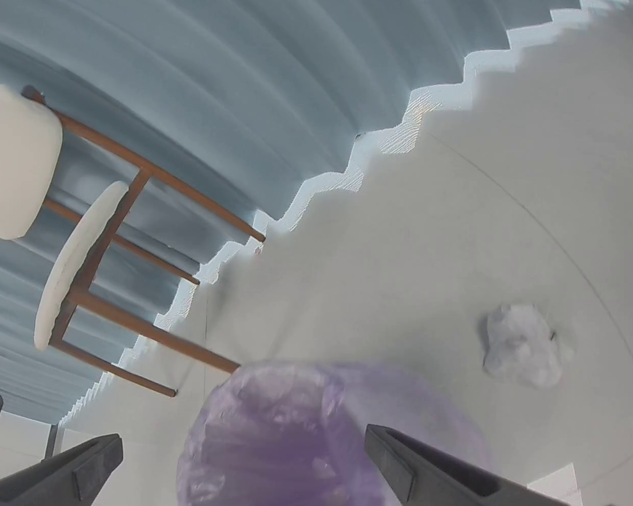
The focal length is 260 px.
Operator: the depth at the surface at (276, 225), in millimetres?
Robot: 804
Operator: What's the camera's distance to the surface at (209, 168), in millimetres?
Robot: 607
Operator: From the camera's point of view, which is nearer: the surface at (327, 331) or the surface at (126, 354)?
Robot: surface at (327, 331)
Operator: what is distance of the surface at (212, 485) to the camera
[millimetres]
Robot: 177
Operator: Give me the depth of the surface at (414, 237). [millimetres]
Robot: 494
Operator: how far away is the surface at (19, 442) from the camera in this shot
[millimetres]
Robot: 1114
